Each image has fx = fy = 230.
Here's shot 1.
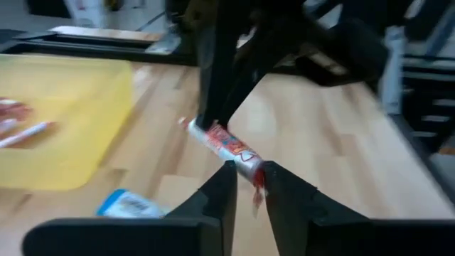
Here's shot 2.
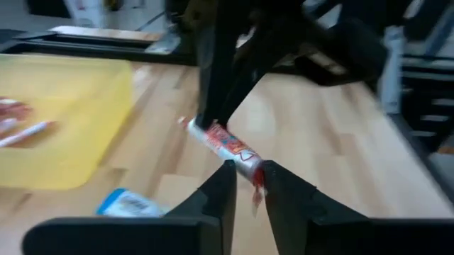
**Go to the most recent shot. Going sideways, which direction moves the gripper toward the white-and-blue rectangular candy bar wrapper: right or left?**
Left

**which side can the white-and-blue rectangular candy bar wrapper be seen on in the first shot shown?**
Left

